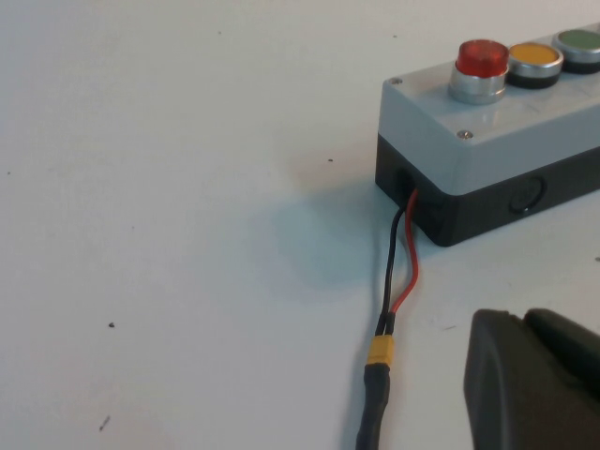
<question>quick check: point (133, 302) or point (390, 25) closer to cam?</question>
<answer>Point (133, 302)</answer>
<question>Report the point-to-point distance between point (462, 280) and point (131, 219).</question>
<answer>18.9 cm</answer>
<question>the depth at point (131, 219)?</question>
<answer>33.4 cm</answer>
